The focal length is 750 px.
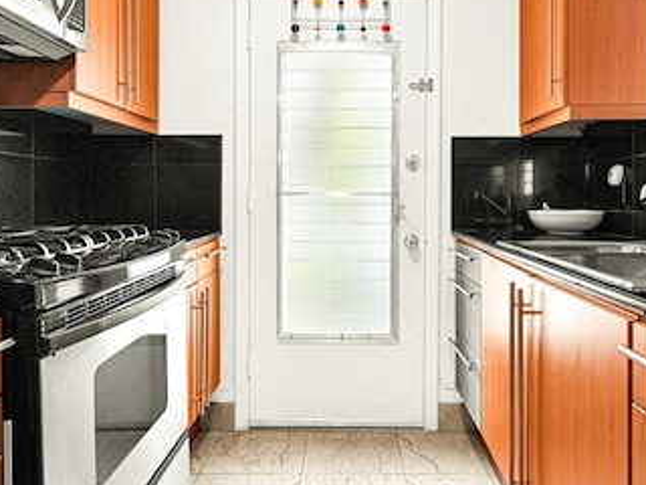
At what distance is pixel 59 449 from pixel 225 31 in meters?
2.42

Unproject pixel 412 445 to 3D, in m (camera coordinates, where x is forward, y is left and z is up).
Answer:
(3.32, -0.39, -0.88)

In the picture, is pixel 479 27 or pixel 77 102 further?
pixel 479 27

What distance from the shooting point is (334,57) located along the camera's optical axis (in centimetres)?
343

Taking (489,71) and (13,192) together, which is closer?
(13,192)

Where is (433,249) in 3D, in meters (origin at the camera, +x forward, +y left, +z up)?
(3.49, -0.51, -0.03)

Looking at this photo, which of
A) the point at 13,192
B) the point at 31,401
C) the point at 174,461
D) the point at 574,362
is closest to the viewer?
the point at 31,401

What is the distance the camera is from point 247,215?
350 centimetres

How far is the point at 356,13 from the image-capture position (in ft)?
11.2

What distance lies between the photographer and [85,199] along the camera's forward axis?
3.53m

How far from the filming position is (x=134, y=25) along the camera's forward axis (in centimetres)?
299

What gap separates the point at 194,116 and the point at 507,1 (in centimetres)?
154

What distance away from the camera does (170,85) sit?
3.48 m

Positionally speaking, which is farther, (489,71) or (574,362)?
(489,71)

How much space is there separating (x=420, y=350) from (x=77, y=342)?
224 cm

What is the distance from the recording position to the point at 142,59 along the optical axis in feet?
10.3

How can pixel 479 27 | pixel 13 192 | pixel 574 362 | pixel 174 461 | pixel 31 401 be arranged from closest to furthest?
pixel 31 401
pixel 574 362
pixel 174 461
pixel 13 192
pixel 479 27

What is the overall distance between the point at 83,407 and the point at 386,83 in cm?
230

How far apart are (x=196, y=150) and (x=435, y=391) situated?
1567 mm

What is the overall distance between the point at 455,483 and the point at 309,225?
130 cm

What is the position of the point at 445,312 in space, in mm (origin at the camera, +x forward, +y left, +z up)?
(3497, -569, -320)

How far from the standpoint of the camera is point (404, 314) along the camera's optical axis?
11.5ft

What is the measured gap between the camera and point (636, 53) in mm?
2662
